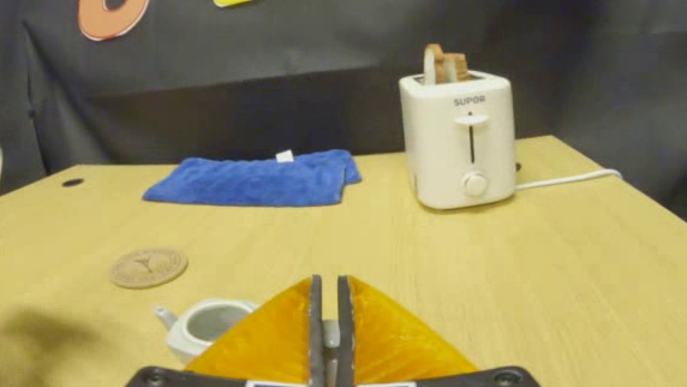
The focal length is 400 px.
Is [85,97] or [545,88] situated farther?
[85,97]

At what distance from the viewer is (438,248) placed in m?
0.398

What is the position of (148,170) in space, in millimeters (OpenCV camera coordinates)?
(-454, -51, 844)

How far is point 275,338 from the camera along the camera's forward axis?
0.353 ft

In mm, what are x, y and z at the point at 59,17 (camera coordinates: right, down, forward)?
(-924, -608, 908)

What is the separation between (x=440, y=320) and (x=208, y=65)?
75.3 cm

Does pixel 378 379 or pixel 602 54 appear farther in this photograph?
pixel 602 54

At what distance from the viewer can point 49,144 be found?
108.9 centimetres

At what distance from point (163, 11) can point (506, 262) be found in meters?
0.917

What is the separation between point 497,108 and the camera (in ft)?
1.387

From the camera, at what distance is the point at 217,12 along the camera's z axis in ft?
2.427

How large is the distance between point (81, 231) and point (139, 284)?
0.243m

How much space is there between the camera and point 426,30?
25.03 inches

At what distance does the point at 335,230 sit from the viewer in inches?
18.53

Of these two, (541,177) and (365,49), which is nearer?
(541,177)

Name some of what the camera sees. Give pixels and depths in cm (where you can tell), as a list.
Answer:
- white cord [567,179]
- white toaster [459,138]: 44.0 cm
- black cloth wall [644,29]: 50.8 cm
- pale wooden bench [585,293]: 27.0 cm
- folded blue cloth [254,178]: 65.1 cm

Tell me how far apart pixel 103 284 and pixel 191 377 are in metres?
0.366

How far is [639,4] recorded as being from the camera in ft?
1.604
